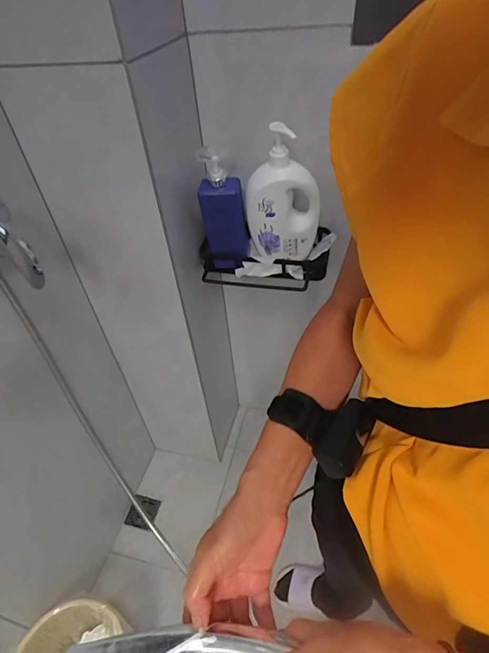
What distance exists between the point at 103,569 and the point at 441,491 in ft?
3.901

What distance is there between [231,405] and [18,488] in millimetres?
701

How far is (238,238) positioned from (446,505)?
0.707 m

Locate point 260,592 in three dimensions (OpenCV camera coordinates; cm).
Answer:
(1.4, 23.6, 34.7)

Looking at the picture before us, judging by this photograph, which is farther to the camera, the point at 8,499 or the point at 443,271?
the point at 8,499

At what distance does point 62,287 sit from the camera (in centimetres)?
83.6

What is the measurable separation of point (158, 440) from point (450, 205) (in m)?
1.199

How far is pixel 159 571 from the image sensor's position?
1.146m

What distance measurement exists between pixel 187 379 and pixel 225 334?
0.181 meters

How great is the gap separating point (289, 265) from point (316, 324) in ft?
1.577

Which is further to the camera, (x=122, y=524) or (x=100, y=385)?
(x=122, y=524)

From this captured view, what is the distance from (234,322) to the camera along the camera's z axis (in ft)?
3.837

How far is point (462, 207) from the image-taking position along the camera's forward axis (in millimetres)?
193

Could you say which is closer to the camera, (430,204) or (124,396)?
(430,204)

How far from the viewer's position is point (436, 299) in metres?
0.212

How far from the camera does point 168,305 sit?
3.380 ft

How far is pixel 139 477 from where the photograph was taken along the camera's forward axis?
1.266m

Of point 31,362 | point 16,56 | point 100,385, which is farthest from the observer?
point 100,385

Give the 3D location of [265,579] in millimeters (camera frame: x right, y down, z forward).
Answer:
(19, 226, 349)

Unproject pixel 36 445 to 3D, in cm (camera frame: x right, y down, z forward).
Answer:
(-43.9, 25.1, 82.2)

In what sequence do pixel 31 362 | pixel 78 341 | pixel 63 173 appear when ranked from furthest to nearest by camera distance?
pixel 78 341 → pixel 63 173 → pixel 31 362

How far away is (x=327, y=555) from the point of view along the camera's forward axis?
790 mm

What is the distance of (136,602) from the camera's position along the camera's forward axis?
107.2cm
